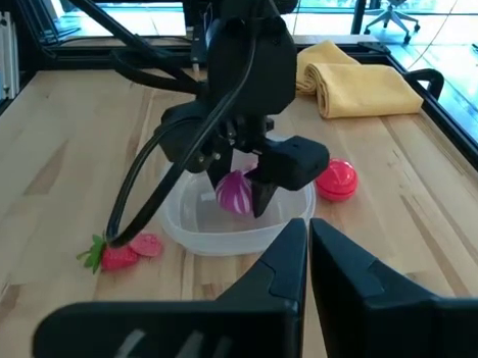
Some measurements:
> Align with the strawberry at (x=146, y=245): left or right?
left
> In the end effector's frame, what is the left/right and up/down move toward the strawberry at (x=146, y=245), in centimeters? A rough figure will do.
15 cm left and 14 cm down
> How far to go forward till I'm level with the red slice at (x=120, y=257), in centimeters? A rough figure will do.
19 cm
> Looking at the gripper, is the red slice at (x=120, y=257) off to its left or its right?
left
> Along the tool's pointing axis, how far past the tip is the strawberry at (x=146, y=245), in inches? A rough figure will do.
8 in
